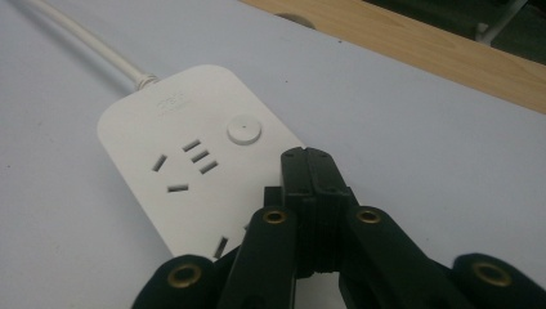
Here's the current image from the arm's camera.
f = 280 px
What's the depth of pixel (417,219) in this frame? 14.5 cm
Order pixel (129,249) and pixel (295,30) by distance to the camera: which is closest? Pixel (129,249)
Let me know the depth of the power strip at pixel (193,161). 11.2 cm
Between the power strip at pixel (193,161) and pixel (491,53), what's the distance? 29.4 cm
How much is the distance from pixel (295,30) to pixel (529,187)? 18.1 cm
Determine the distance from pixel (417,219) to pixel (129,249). 14.1 cm
